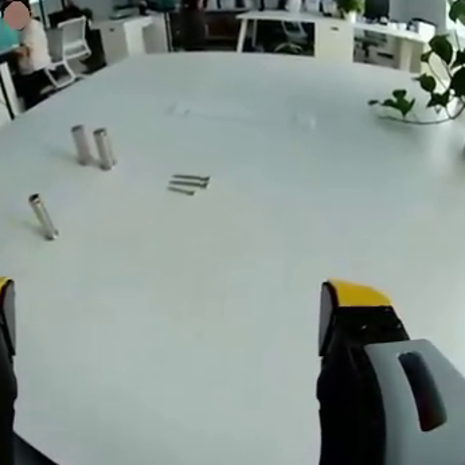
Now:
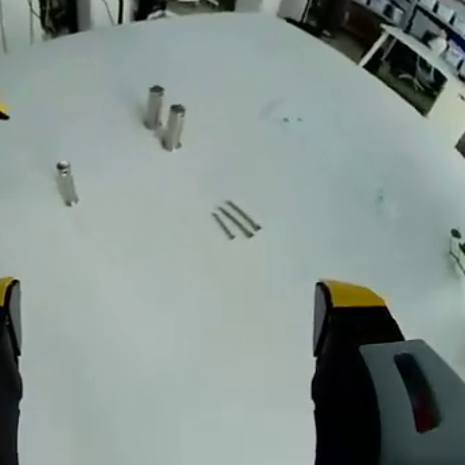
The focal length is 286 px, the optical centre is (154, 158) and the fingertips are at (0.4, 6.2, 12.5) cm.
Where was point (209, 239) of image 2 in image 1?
[173, 204]
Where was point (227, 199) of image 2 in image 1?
[174, 174]
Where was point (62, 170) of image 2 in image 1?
[35, 200]
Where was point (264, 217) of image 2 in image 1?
[208, 172]
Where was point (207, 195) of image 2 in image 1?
[157, 179]
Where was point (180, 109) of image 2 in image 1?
[101, 130]
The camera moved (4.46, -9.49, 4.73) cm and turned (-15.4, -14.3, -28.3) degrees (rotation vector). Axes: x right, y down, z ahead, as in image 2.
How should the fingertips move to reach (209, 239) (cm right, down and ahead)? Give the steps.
In image 1: (173, 204)
Lens distortion: small
Without the rotation = (173, 204) rotated by (15.4, 14.3, 28.3) degrees = (238, 151)
Disparity in y = 151 − 239 = -88 px
Pixels from centre = 151 − 158 = -7 px
Depth = (focal length × move down − pixels from centre × move ahead) / disparity = (286 × (-9.49) − (-7) × 4.73) / (-88) = (-2714.14 − (-33.11)) / (-88) = -2681.03 / (-88) = 30.5 cm
Right of the camera ≈ 6.2 cm
Down from the camera ≈ 9.1 cm
From the fingertips = (right, down, depth) − fingertips = (6.2, 9.1, 30.5) − (0.4, 6.2, 12.5) = (5.8, 2.9, 18.0) cm
Between the fingers? no
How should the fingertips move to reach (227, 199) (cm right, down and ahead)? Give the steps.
In image 1: (174, 174)
Lens distortion: small
Without the rotation = (174, 174) rotated by (15.4, 14.3, 28.3) degrees = (256, 124)
Disparity in y = 124 − 199 = -75 px
Pixels from centre = 124 − 158 = -34 px
Depth = (focal length × move down − pixels from centre × move ahead) / disparity = (286 × (-9.49) − (-34) × 4.73) / (-75) = (-2714.14 − (-160.82)) / (-75) = -2553.32 / (-75) = 34.0 cm
Right of the camera ≈ 9.0 cm
Down from the camera ≈ 5.1 cm
From the fingertips = (right, down, depth) − fingertips = (9.0, 5.1, 34.0) − (0.4, 6.2, 12.5) = (8.6, -1.1, 21.5) cm
Between the fingers? no
